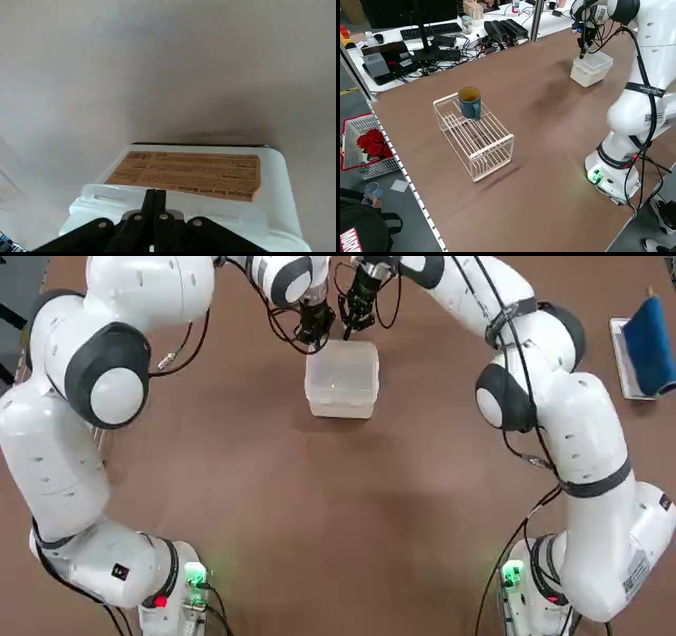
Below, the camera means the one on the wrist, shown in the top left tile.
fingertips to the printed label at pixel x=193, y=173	5.5 cm
